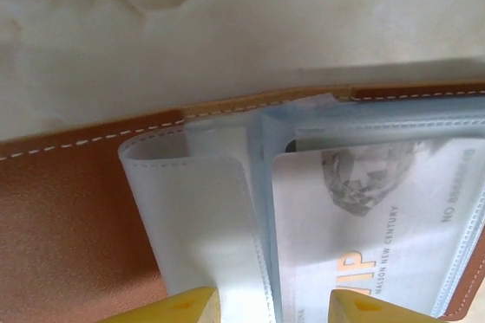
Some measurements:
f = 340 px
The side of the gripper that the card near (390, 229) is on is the right.
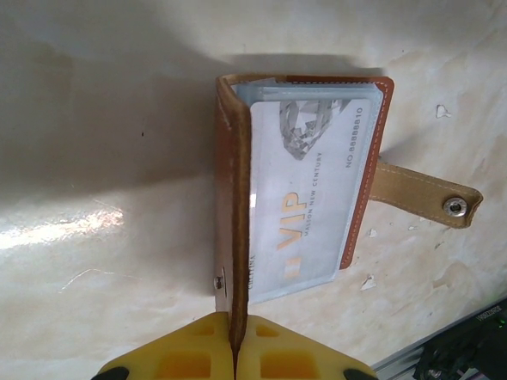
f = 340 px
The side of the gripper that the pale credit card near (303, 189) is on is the right.
